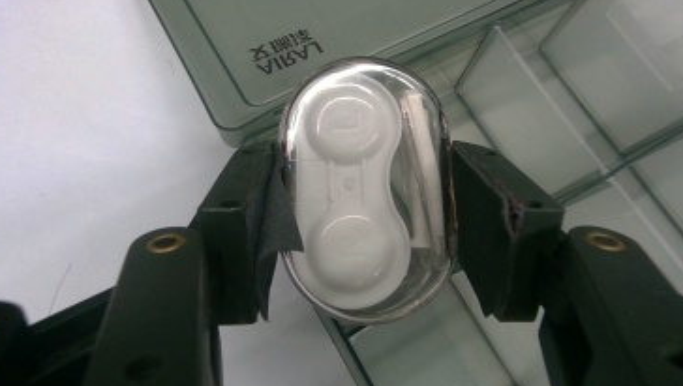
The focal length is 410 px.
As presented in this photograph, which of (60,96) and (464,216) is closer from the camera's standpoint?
(464,216)

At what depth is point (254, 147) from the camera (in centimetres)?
10.4

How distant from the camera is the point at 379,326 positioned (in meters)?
0.147

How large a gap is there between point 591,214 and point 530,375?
0.060m

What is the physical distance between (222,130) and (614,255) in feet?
0.361

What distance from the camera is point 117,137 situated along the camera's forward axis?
0.536 feet

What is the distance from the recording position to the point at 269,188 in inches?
3.72

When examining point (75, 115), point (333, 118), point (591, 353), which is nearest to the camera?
point (591, 353)

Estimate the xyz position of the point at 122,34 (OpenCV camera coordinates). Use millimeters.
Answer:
(-95, -69, 178)

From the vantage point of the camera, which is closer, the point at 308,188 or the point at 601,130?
the point at 308,188

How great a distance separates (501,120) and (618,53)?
0.051 m

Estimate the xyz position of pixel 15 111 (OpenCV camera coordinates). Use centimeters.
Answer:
(-13.1, -3.3, 16.4)

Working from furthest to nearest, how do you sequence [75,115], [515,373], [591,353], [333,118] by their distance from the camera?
1. [75,115]
2. [515,373]
3. [333,118]
4. [591,353]

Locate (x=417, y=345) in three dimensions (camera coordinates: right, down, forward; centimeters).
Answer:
(2.8, 5.5, 14.6)

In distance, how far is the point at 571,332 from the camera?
70mm

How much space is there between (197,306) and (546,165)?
0.134m

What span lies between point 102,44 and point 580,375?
0.203 m

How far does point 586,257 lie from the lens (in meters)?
0.069

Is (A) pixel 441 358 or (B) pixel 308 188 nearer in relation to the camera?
(B) pixel 308 188

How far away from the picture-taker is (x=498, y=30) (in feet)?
0.461

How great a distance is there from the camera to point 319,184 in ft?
0.304

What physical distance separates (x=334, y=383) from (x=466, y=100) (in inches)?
4.92

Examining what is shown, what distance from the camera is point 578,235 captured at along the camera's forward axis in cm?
7.5
